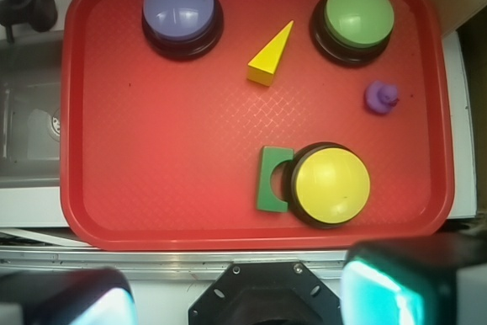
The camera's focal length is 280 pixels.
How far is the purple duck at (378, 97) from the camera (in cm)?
30.6
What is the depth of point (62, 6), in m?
0.327
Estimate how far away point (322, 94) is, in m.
0.321
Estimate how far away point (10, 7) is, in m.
0.288
